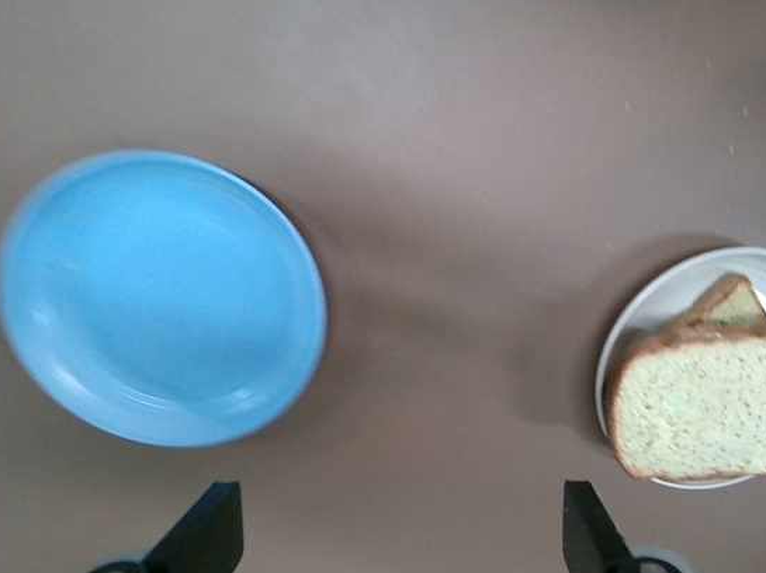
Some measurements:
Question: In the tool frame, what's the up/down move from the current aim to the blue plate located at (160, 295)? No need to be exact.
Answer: Target offset 4 cm up.

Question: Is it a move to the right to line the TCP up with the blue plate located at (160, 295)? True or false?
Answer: False

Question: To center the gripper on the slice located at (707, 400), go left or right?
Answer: Right, no doubt.

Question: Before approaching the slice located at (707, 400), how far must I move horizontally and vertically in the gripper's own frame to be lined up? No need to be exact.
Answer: The gripper should go 21 cm right and 5 cm down.

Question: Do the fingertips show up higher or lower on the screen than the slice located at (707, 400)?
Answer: In the shot, the fingertips appear lower than the slice located at (707, 400).

